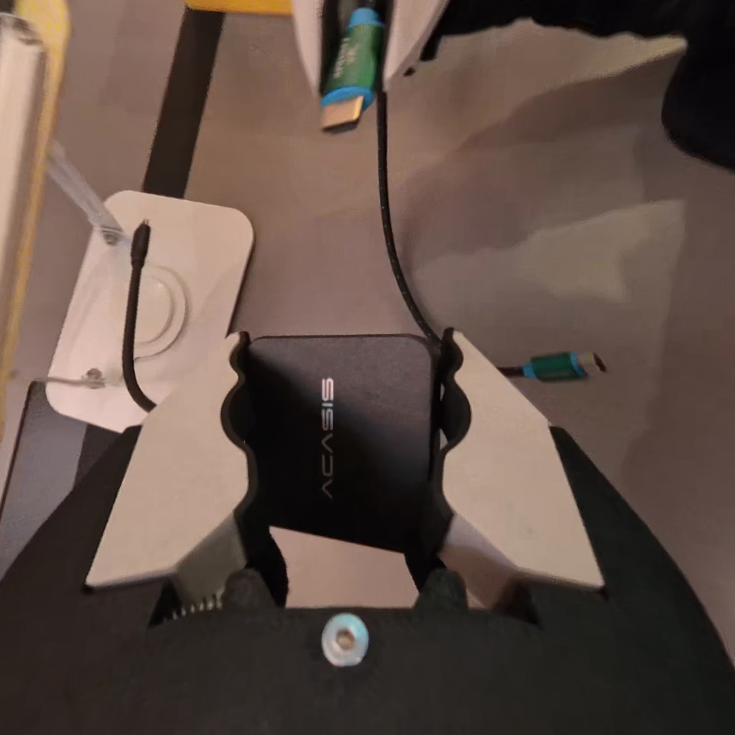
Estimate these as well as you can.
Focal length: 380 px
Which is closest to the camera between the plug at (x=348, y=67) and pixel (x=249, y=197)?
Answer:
Looks like the plug at (x=348, y=67).
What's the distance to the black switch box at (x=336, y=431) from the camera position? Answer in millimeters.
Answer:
Somewhere near 110 mm.
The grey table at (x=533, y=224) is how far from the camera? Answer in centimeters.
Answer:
That's 32.4 cm.
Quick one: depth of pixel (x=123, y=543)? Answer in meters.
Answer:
It's roughly 0.062 m from the lens.
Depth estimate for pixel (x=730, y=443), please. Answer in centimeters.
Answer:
Maybe 28.9 cm.
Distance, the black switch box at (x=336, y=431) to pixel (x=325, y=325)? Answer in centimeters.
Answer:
Close to 23.2 cm.
